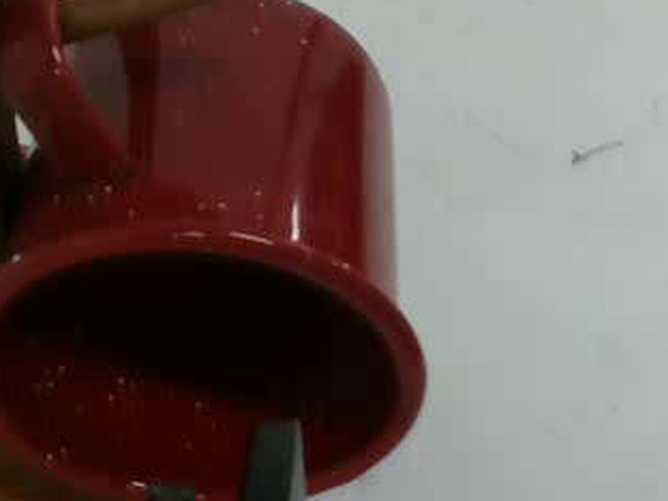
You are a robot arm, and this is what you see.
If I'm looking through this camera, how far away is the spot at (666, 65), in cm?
48.0cm
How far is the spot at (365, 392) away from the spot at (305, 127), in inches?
2.6in
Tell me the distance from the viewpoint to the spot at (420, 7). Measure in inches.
19.0in
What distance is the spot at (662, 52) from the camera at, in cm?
48.3cm
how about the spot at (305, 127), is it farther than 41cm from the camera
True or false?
False
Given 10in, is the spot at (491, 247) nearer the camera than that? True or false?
False
